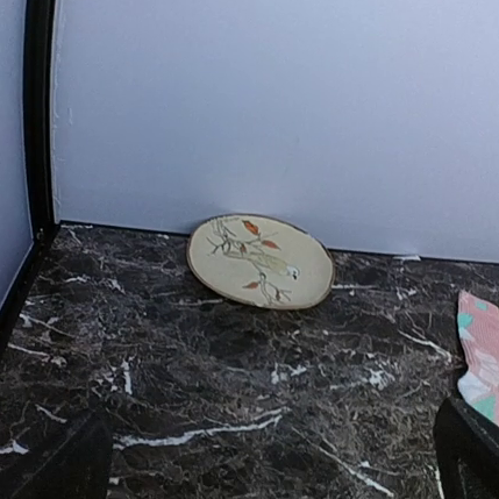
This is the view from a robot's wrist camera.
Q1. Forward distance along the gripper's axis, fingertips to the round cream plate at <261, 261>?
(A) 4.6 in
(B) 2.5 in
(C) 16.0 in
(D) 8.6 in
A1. C

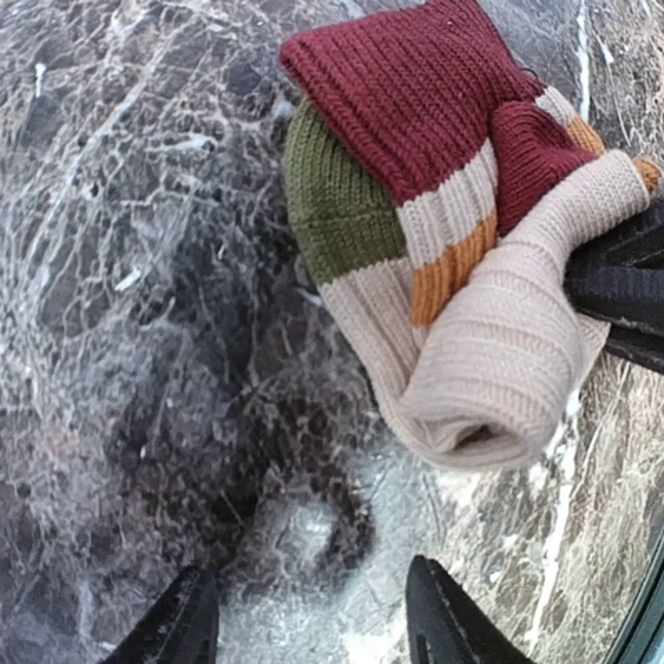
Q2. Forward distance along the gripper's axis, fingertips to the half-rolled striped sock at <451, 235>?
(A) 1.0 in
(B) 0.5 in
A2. A

